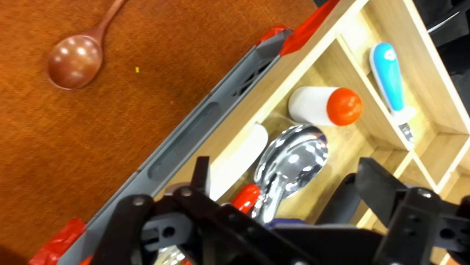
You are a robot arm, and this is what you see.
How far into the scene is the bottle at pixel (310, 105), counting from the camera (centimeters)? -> 22.3 centimeters.
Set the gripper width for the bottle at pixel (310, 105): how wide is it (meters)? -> 0.031 meters.
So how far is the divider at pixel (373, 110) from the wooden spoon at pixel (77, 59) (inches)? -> 11.7 inches.
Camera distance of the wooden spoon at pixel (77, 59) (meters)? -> 0.273 meters.
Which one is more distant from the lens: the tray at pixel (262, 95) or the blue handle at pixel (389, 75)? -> The blue handle.
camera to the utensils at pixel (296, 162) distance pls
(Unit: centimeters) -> 23.0 centimeters.
